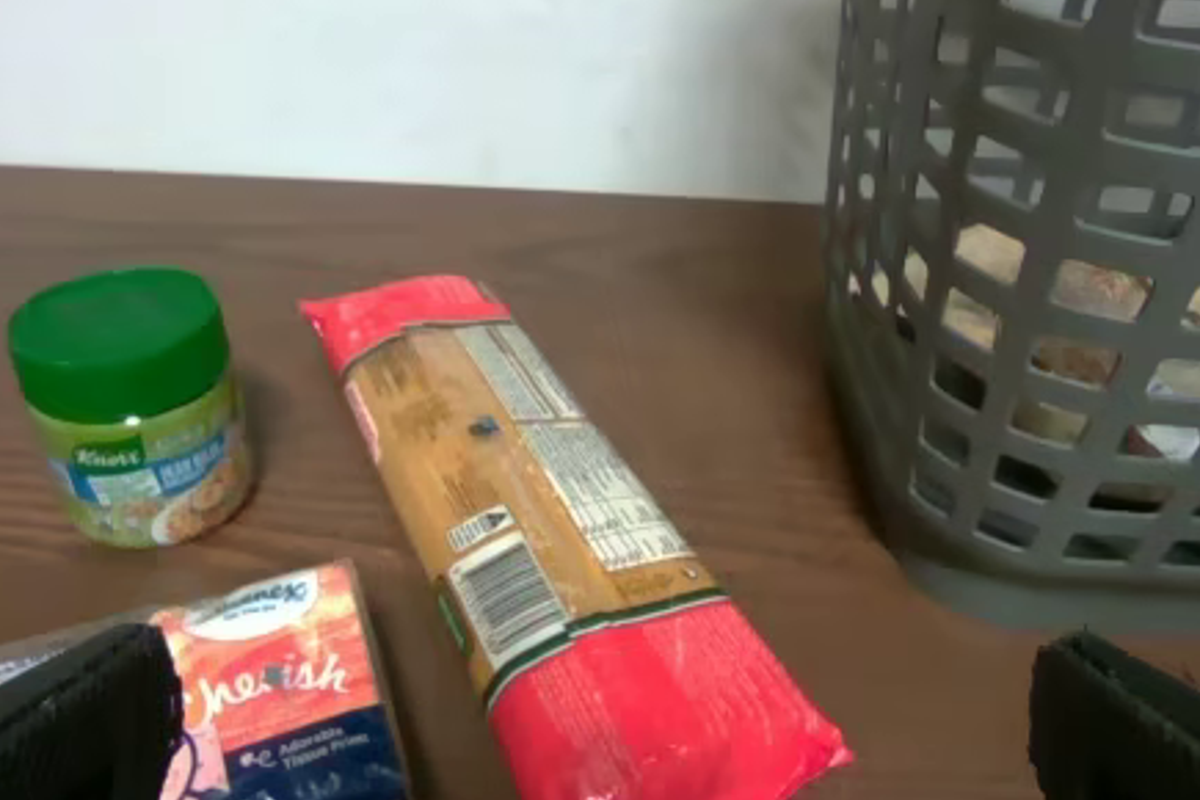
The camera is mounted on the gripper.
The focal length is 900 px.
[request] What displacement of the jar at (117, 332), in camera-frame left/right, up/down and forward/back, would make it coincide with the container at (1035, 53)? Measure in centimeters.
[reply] Right 26.1 cm, then up 6.3 cm, then back 8.0 cm.
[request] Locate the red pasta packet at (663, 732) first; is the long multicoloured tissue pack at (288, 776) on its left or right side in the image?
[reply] Left.
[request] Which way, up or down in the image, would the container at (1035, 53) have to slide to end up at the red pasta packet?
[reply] Down.
